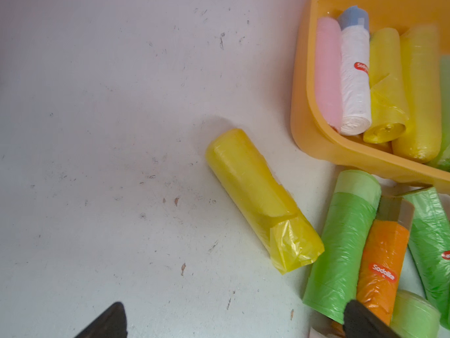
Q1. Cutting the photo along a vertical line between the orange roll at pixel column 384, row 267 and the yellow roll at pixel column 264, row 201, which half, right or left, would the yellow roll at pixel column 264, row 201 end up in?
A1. Left.

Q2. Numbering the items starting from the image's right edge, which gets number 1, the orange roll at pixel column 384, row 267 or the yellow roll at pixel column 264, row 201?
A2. The orange roll.

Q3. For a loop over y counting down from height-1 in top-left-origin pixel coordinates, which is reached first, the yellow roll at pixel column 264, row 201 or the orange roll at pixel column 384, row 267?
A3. The orange roll.

